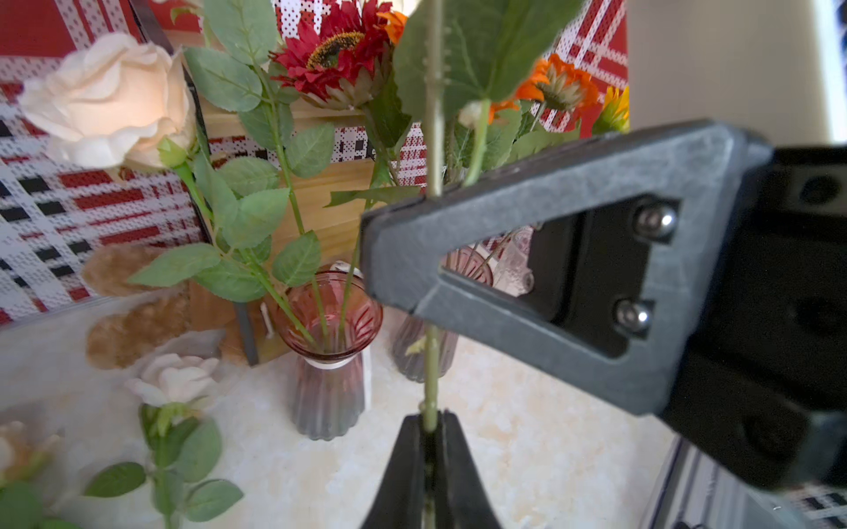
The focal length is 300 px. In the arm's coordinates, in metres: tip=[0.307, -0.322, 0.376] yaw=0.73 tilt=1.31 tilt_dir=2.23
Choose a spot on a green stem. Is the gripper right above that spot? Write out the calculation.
Green stem: at (428, 414)
Going straight down, the gripper lands at: (428, 429)
Error right in the image ≈ -0.003 m
Error up in the image ≈ -0.001 m
Image right, in the arm's axes = (cos(yaw), sin(yaw)) = (cos(0.73), sin(0.73)) = (0.745, 0.667)
Image up, in the arm's axes = (-sin(yaw), cos(yaw)) = (-0.667, 0.745)
Move = error right × image right + error up × image up = -0.003 × (0.745, 0.667) + (-0.001) × (-0.667, 0.745) = (-0.002, -0.003) m
Target = tip + move = (0.307, -0.322) + (-0.002, -0.003) = (0.305, -0.325) m
Length of the move = √((-0.002)² + (-0.003)²) = 0.004 m
Lined up (within 0.02 m)? 0.004 < 0.02, so yes
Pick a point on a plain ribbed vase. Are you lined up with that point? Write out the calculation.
Plain ribbed vase: at (327, 390)
Going straight down, the gripper lands at: (428, 429)
Error right in the image ≈ -0.053 m
Error up in the image ≈ 0.116 m
Image right, in the arm's axes = (cos(yaw), sin(yaw)) = (cos(0.73), sin(0.73)) = (0.745, 0.667)
Image up, in the arm's axes = (-sin(yaw), cos(yaw)) = (-0.667, 0.745)
Move = error right × image right + error up × image up = -0.053 × (0.745, 0.667) + 0.116 × (-0.667, 0.745) = (-0.117, 0.051) m
Target = tip + move = (0.307, -0.322) + (-0.117, 0.051) = (0.190, -0.271) m
Length of the move = √((-0.117)² + 0.051²) = 0.128 m
Lined up (within 0.02 m)? 0.128 ≥ 0.02, so no
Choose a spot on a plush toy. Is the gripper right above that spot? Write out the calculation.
Plush toy: at (125, 337)
Going straight down, the gripper lands at: (428, 429)
Error right in the image ≈ -0.296 m
Error up in the image ≈ 0.164 m
Image right, in the arm's axes = (cos(yaw), sin(yaw)) = (cos(0.73), sin(0.73)) = (0.745, 0.667)
Image up, in the arm's axes = (-sin(yaw), cos(yaw)) = (-0.667, 0.745)
Move = error right × image right + error up × image up = -0.296 × (0.745, 0.667) + 0.164 × (-0.667, 0.745) = (-0.330, -0.075) m
Target = tip + move = (0.307, -0.322) + (-0.330, -0.075) = (-0.023, -0.397) m
Length of the move = √((-0.330)² + (-0.075)²) = 0.338 m
Lined up (within 0.02 m)? 0.338 ≥ 0.02, so no
